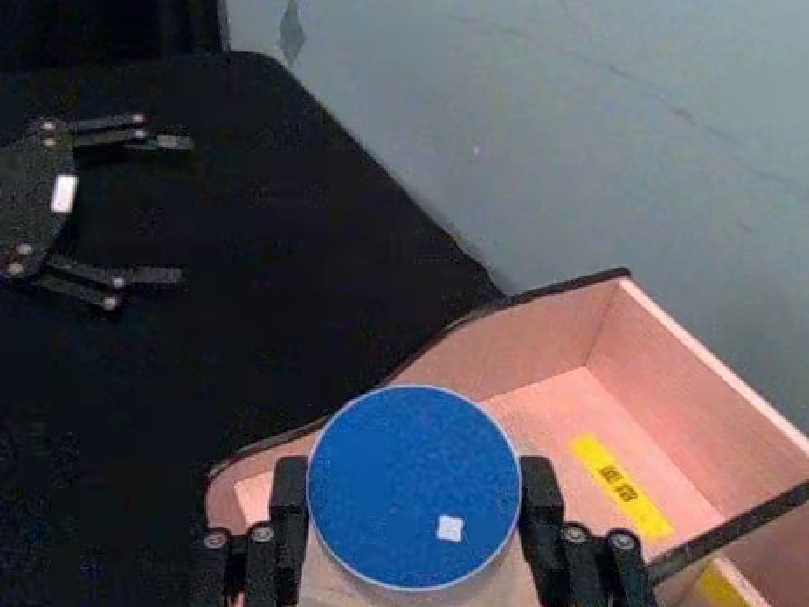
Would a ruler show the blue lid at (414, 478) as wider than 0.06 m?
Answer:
No.
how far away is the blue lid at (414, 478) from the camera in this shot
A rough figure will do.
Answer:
Depth: 15 cm.
